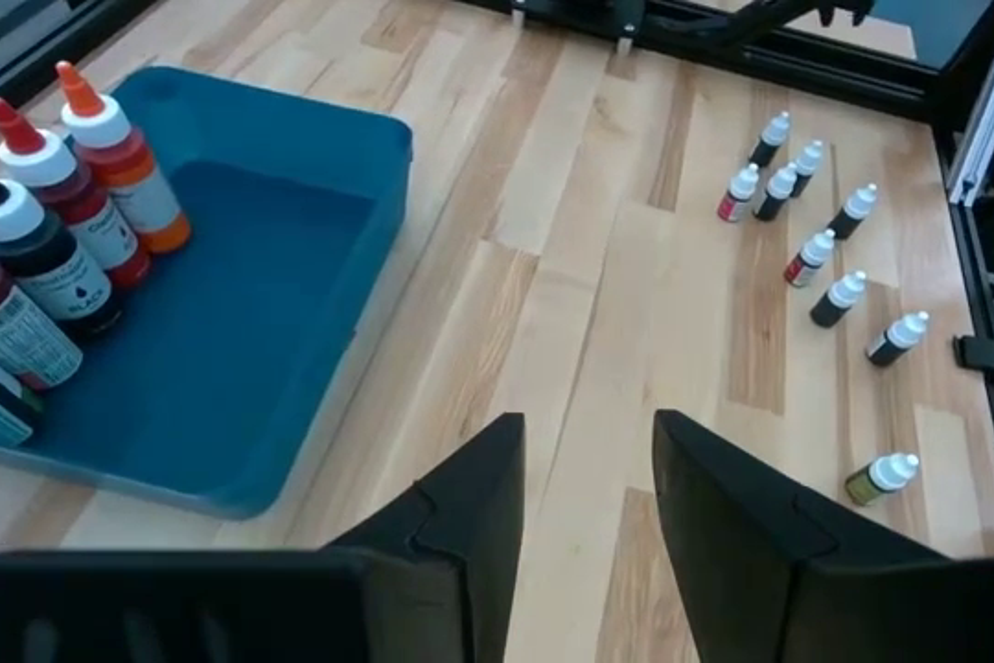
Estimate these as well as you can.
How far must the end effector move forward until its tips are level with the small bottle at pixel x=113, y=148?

23.4 centimeters

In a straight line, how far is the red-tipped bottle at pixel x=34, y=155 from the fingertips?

32.9 centimeters

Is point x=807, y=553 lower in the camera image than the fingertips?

Yes

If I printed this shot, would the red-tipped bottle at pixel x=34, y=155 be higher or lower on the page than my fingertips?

Higher

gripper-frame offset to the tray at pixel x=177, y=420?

Left 20.9 centimeters, down 9.8 centimeters, forward 19.1 centimeters

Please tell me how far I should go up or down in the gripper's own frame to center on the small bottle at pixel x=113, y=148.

Up 4.2 centimeters

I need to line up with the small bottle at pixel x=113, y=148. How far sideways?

Left 23.9 centimeters

